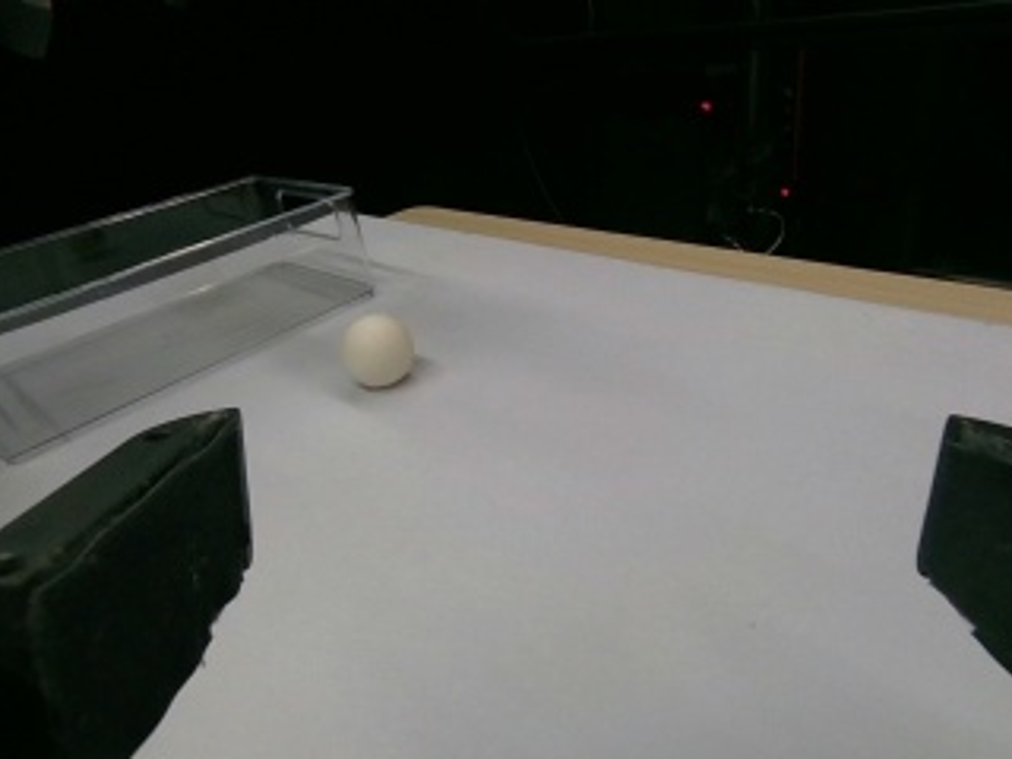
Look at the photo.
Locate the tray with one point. (115, 241)
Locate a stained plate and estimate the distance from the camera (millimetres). Can't see any stained plate.
